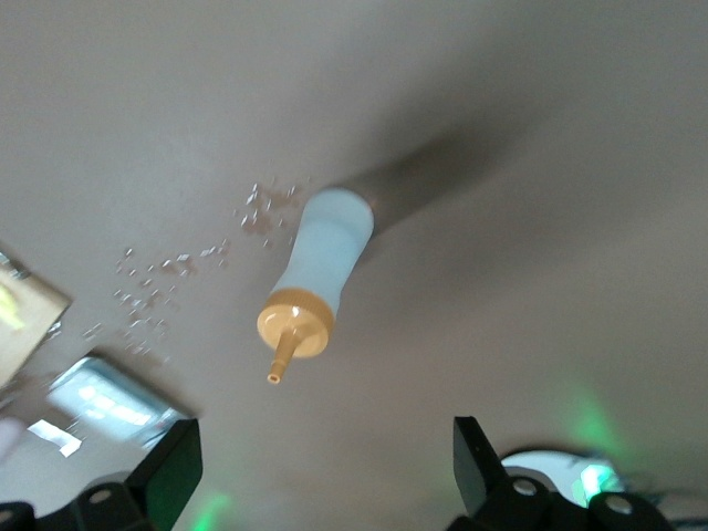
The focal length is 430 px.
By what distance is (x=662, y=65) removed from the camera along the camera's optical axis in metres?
0.300

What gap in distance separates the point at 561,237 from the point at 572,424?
0.297 metres

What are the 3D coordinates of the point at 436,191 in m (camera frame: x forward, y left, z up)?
(0.392, -0.073, 0.069)

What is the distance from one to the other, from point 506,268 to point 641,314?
0.483 feet

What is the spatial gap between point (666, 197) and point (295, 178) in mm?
324

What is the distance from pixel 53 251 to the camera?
1.759 feet

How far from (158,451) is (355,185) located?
314 mm

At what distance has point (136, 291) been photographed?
0.553 meters

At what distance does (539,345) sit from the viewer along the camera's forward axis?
0.482 meters

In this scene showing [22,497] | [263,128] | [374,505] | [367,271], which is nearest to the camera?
[263,128]

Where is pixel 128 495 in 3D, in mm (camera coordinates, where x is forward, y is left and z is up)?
(104, 56, -56)

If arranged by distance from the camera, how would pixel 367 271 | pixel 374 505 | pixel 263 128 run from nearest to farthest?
pixel 263 128 → pixel 367 271 → pixel 374 505

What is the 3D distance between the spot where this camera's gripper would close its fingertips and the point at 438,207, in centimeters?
27.8

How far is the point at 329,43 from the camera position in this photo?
331mm

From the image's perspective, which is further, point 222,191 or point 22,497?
point 22,497

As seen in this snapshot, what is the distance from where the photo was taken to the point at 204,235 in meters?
0.474

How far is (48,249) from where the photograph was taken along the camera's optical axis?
21.07 inches

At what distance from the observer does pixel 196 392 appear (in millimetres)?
674

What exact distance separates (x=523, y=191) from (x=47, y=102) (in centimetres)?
45.7

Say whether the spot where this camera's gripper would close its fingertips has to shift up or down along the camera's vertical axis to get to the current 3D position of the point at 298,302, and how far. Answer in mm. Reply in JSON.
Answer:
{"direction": "up", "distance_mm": 35}

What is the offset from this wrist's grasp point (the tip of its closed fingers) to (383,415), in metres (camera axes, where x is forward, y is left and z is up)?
(0.456, -0.050, -0.155)

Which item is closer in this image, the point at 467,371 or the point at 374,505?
the point at 467,371

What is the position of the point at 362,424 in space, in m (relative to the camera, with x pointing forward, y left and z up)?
(0.644, -0.009, -0.237)

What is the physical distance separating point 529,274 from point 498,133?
0.151 m

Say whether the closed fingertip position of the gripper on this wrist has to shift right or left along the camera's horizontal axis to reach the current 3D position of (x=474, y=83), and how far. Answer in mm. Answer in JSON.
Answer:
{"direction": "right", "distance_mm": 102}

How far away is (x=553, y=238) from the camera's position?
397 millimetres

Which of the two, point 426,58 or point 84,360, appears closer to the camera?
point 426,58
